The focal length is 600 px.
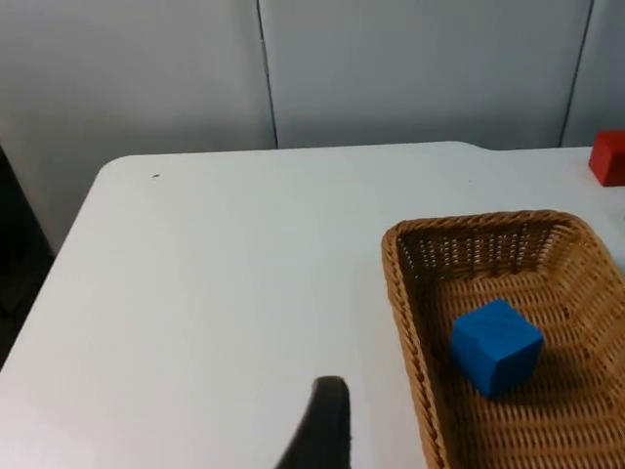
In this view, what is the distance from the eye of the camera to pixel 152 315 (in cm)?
60.8

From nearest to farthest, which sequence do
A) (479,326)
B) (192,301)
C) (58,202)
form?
(479,326) → (192,301) → (58,202)

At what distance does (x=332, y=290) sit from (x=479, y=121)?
0.390 meters

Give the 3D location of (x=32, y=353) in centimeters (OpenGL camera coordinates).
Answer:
(-27.2, -10.4, -57.9)

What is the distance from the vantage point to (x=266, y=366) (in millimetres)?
546

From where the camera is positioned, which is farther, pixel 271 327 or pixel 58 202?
pixel 58 202

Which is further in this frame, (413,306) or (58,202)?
(58,202)

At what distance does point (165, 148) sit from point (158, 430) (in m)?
0.524

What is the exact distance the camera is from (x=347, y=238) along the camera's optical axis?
0.679m

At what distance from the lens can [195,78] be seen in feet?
2.746

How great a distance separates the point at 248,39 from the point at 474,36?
0.293m

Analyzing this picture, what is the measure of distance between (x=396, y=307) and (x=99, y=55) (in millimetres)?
572

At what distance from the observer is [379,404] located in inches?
19.95

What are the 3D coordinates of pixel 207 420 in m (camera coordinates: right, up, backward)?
(-0.092, -0.148, -0.507)

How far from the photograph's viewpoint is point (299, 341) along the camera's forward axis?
56.6 cm

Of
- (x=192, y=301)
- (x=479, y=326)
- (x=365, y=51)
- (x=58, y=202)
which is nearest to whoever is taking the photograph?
(x=479, y=326)

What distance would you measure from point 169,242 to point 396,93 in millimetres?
377

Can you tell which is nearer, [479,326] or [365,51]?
[479,326]

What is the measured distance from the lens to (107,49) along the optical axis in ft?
2.671

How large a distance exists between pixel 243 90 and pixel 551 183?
0.428 m

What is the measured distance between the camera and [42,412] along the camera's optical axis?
1.727 feet

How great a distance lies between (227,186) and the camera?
779 millimetres

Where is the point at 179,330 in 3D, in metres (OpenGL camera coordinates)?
(-0.135, -0.084, -0.588)
